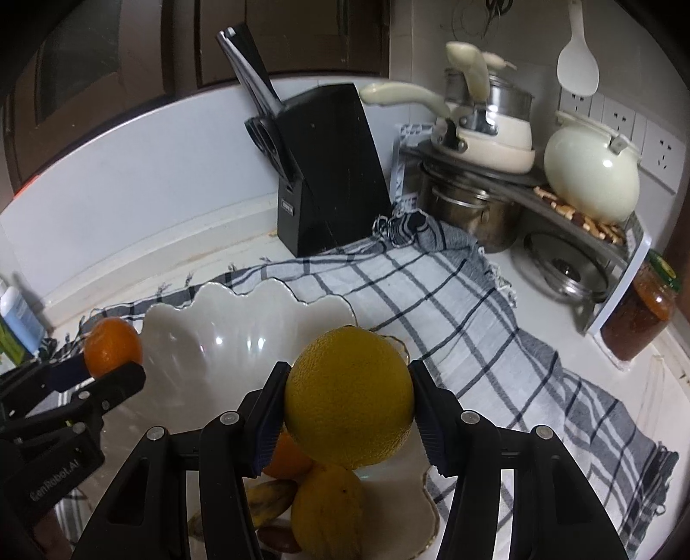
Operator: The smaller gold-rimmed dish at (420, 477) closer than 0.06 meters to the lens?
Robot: No.
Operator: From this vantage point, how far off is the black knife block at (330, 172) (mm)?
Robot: Close to 299 millimeters.
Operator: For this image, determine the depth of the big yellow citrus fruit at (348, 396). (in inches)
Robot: It's roughly 3.3 inches from the lens.
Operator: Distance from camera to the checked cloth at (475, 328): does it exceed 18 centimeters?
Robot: Yes.
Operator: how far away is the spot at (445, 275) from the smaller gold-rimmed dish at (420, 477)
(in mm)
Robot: 262 millimeters
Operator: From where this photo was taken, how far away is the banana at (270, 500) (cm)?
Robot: Roughly 12.9 centimeters.
